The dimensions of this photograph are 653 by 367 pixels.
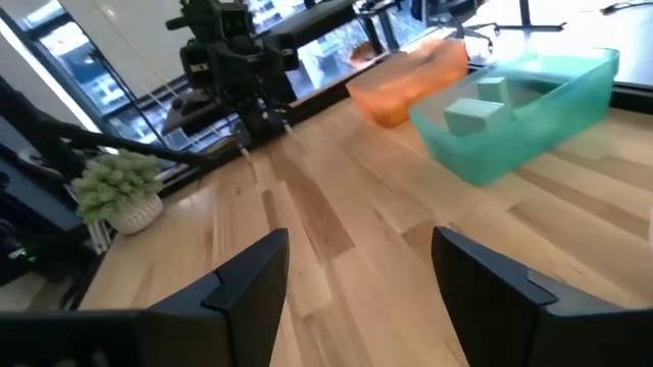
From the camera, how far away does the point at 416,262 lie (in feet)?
1.020

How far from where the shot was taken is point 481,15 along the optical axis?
342.6 cm

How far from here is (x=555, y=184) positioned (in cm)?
31.6

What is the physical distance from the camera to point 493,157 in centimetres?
33.4

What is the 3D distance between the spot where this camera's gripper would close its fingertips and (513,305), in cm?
5.1

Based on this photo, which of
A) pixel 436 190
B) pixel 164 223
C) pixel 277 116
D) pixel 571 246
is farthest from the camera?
pixel 277 116

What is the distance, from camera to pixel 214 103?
0.592m

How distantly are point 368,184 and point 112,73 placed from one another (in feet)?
11.874

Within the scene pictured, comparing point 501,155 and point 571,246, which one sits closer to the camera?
point 571,246

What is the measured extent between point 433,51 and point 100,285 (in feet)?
2.330

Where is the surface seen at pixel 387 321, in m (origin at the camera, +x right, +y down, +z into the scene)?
(0.045, 0.115, 0.274)

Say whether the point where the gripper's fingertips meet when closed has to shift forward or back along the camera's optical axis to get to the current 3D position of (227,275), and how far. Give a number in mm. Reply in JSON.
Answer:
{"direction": "back", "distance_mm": 37}

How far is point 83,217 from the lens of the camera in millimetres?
577

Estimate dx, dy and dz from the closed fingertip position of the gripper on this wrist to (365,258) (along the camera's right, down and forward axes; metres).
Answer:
(0.024, 0.058, 0.231)

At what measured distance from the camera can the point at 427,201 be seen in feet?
1.224

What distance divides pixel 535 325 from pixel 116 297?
55.7cm

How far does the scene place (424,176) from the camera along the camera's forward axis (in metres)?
0.411

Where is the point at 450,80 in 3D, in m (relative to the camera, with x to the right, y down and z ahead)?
(0.197, -0.174, 0.550)

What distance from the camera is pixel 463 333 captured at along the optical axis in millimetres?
86

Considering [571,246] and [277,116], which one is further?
[277,116]

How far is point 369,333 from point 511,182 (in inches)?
8.31

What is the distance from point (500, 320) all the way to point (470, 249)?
0.021 m

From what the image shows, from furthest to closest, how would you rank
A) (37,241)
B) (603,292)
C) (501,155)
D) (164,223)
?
(37,241) > (164,223) > (501,155) > (603,292)

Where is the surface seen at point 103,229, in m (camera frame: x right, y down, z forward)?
(-0.448, 0.090, 0.640)

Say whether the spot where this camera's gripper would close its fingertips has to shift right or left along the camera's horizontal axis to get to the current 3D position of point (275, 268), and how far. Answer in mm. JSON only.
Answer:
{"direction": "left", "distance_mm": 25}

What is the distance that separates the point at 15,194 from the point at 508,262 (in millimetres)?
3094

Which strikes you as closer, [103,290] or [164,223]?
[103,290]
